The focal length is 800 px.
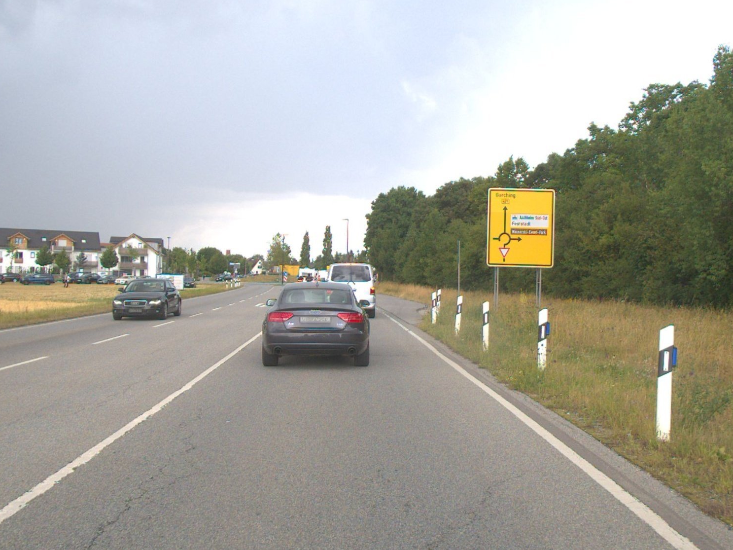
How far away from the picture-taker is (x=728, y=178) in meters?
23.4

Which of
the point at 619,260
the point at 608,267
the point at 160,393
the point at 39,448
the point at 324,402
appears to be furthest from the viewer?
the point at 619,260

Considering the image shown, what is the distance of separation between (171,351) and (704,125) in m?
17.4

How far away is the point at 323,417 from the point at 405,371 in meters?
4.58

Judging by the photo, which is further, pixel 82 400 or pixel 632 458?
pixel 82 400

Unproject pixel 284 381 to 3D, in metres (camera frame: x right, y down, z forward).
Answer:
(-1.18, 1.46, 11.55)

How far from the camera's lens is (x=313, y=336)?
1257 centimetres

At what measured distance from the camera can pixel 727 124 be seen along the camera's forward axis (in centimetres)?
2382

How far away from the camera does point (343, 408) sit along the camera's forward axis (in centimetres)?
916

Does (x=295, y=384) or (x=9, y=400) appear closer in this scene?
(x=9, y=400)

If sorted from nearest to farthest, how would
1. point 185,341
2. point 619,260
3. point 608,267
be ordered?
point 185,341
point 608,267
point 619,260

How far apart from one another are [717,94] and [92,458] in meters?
26.1

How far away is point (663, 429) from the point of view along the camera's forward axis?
715cm

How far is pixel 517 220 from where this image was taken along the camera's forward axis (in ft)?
102

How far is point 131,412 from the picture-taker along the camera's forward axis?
9008mm

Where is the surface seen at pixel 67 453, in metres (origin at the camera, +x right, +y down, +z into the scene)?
(-2.54, 1.44, 6.82)

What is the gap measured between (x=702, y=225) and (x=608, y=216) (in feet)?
46.8

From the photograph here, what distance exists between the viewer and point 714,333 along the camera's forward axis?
54.2ft

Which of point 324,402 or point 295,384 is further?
point 295,384

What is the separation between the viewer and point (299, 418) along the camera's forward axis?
28.2ft

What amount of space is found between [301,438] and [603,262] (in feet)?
112

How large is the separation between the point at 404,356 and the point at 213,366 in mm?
3929

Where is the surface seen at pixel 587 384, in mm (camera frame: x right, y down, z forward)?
(3135, 1470, 11220)
